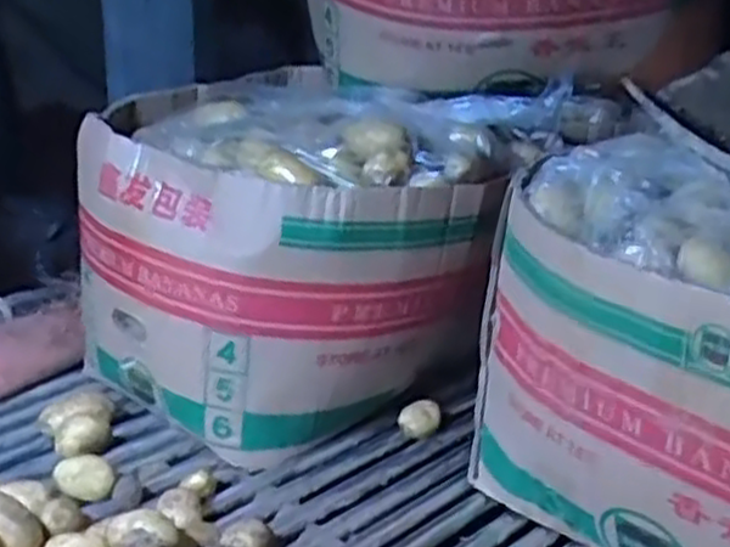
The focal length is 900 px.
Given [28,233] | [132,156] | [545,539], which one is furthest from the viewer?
[28,233]

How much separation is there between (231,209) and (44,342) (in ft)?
1.05

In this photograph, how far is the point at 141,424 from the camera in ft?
2.88

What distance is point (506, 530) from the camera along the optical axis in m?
0.72

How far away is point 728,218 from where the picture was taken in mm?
552

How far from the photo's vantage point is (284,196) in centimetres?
71.0

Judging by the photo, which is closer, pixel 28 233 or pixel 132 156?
pixel 132 156

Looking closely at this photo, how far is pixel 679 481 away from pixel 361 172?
34.5cm

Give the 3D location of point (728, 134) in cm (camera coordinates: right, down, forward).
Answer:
(25.6, -9.9, 61.7)

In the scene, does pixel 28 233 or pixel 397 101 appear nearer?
pixel 397 101

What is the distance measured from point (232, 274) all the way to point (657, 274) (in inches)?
13.99

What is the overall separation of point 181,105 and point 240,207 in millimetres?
304

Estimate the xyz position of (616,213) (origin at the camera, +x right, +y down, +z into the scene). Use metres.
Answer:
(0.162, -0.039, 0.569)

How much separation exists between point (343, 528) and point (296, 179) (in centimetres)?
28.5

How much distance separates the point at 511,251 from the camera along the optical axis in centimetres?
64.3

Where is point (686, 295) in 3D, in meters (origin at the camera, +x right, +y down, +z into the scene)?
(0.183, 0.013, 0.497)

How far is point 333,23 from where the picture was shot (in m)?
0.96

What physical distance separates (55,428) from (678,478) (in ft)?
1.81

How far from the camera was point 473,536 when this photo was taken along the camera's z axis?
72.2cm

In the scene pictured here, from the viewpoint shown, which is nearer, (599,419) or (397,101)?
(599,419)

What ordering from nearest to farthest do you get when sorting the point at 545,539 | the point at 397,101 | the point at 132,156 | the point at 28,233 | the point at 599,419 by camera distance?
the point at 599,419
the point at 545,539
the point at 132,156
the point at 397,101
the point at 28,233

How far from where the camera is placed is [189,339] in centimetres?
77.9

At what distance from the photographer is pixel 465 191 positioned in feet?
2.43
